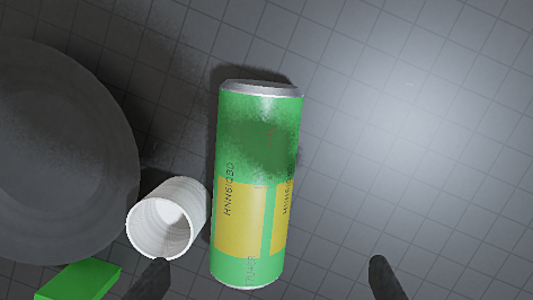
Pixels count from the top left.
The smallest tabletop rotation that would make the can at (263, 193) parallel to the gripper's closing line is 83°.
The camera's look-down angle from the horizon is 73°.
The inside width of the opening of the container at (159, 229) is 1.7 in.
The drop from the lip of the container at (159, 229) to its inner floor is 1.6 in.
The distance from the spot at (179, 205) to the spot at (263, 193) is 2.3 in.
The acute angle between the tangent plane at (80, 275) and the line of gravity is 0°.
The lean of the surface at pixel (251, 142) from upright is 89°.
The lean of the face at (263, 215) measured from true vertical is 66°.
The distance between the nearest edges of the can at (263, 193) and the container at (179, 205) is 0.3 in.
